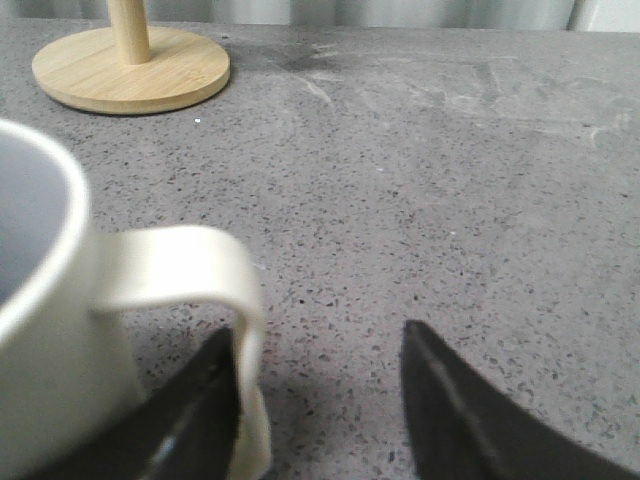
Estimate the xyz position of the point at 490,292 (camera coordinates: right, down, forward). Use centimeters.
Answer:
(6.9, 2.6, 19.8)

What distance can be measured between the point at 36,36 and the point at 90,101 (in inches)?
6.48

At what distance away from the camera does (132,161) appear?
0.261m

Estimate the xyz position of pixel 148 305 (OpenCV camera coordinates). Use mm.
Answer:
(-26, 12, 77)

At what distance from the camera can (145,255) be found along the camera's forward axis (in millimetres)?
82

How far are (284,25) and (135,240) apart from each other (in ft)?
1.359

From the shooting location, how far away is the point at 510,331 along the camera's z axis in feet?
0.599

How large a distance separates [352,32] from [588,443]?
1.272ft

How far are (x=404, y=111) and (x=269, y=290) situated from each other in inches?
7.23

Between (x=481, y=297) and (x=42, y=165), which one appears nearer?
(x=42, y=165)

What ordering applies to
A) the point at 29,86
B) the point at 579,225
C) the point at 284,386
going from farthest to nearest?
1. the point at 29,86
2. the point at 579,225
3. the point at 284,386

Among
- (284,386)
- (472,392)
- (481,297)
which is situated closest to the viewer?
(472,392)

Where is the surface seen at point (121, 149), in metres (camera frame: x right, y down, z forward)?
(-0.106, -0.043, 0.270)

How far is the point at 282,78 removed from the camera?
35.9 centimetres

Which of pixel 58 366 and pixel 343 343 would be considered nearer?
pixel 58 366

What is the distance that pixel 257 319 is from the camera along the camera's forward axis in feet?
0.276

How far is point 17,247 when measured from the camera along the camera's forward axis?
106mm

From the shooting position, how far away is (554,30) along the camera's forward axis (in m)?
0.479

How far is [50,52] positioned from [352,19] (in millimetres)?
291

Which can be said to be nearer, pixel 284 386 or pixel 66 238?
pixel 66 238

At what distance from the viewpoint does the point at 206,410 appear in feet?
0.259

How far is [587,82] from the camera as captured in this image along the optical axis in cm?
37.8

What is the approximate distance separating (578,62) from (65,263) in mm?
452
